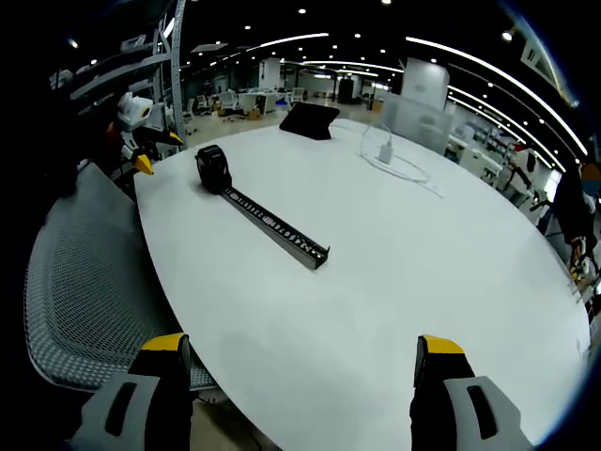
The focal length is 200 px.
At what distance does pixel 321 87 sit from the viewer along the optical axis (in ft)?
13.32

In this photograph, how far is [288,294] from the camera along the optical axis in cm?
20.4

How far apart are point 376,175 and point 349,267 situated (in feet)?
0.87

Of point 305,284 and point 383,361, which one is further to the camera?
point 305,284

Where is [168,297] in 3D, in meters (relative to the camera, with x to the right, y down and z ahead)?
(-0.156, 0.069, 0.187)

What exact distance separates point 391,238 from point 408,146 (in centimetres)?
55.2

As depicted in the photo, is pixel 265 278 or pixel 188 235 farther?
pixel 188 235

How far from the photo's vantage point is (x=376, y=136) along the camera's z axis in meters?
0.64

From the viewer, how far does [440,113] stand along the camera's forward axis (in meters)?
0.78

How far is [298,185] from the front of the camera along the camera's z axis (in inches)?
13.79

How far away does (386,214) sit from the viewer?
0.31 meters

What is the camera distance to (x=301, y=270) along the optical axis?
227 mm

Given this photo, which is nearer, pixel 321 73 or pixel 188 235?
pixel 188 235

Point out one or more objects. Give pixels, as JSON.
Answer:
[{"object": "grey mesh chair", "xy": [85, 301]}]

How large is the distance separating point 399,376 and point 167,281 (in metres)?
0.28

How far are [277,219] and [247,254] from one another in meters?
0.07

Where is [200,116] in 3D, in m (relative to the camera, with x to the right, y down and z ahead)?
(-2.488, -2.990, 3.720)

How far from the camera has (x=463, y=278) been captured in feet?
0.72
